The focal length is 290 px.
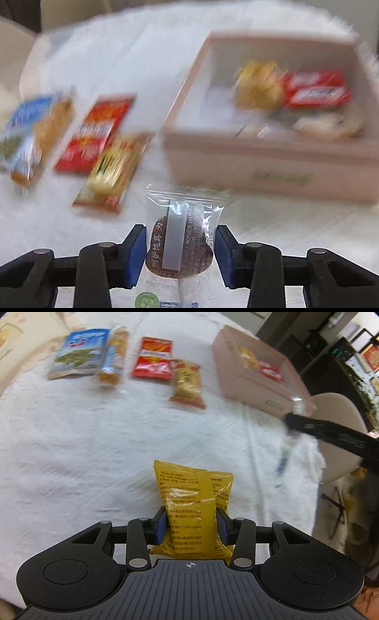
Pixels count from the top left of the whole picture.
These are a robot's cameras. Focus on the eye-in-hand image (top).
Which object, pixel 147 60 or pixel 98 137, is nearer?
pixel 98 137

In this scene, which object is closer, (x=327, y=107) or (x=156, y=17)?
(x=327, y=107)

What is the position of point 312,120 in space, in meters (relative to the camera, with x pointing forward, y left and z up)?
(0.286, -0.127, 0.035)

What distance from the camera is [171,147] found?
0.817 ft

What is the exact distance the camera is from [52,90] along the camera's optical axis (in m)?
0.48

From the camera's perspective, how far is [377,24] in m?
1.10

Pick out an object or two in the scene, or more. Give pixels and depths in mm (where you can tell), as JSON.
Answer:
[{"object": "pink box", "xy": [278, 164], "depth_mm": 228}, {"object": "gold packet", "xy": [258, 84], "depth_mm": 317}, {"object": "red packet", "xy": [317, 88], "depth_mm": 309}, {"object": "clear-wrapped brown snack", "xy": [181, 247]}]

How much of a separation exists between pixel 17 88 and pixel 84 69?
13.5cm

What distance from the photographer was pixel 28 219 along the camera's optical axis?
0.28 m

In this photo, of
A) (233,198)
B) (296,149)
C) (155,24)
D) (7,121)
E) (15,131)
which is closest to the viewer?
(296,149)

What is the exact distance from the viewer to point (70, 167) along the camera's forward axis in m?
0.32

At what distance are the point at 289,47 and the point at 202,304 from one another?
308mm

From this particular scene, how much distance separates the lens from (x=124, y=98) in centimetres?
40.1

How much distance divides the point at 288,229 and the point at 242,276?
0.512ft

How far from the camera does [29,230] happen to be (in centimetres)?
27.1

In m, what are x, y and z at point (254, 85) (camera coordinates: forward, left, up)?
(0.317, -0.073, 0.077)

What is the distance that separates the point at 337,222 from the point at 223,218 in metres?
0.10

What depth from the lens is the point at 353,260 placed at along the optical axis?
196 mm
